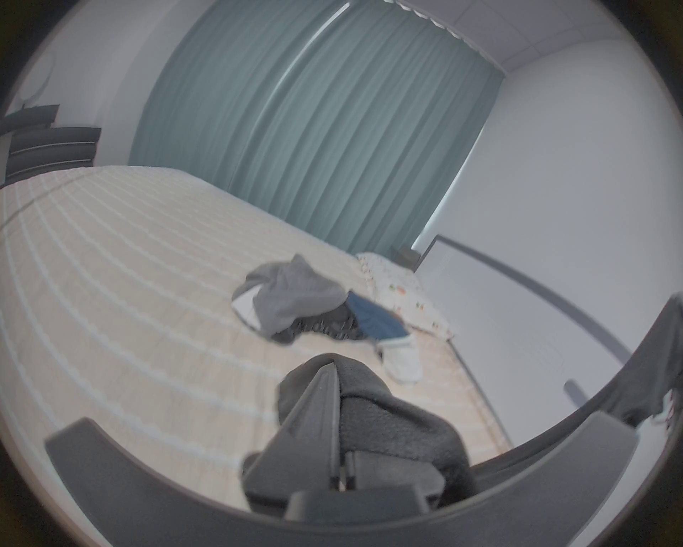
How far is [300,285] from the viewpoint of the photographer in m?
0.39

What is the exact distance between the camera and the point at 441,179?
1.40 meters

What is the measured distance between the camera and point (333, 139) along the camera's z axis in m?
1.27

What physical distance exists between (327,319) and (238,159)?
1619mm

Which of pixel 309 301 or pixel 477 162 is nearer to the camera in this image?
pixel 309 301

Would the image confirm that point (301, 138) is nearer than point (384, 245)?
Yes

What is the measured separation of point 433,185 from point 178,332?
1.83 metres

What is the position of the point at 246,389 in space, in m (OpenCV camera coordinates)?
(-0.149, 0.182, 0.241)

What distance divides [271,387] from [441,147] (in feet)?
6.25

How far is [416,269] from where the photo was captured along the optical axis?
1.32 m

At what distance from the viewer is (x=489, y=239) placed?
811 mm

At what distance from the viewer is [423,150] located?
1.30 m

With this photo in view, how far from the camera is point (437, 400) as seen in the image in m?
0.42

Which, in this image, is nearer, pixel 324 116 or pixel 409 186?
pixel 324 116

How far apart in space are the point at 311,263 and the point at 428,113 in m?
1.61

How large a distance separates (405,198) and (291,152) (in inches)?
40.84

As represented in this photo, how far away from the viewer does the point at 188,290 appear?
32.5 centimetres

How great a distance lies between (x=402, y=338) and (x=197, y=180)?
5.101ft

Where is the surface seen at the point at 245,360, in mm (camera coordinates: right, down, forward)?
(-167, 154, 282)

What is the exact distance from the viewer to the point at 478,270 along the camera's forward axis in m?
0.78

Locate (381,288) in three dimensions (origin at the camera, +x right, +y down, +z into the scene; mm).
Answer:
(176, 66, 794)

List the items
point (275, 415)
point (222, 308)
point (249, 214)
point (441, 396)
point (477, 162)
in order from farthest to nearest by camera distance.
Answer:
point (477, 162), point (249, 214), point (441, 396), point (222, 308), point (275, 415)

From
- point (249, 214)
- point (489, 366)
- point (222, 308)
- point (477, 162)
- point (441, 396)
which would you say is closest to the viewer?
point (222, 308)
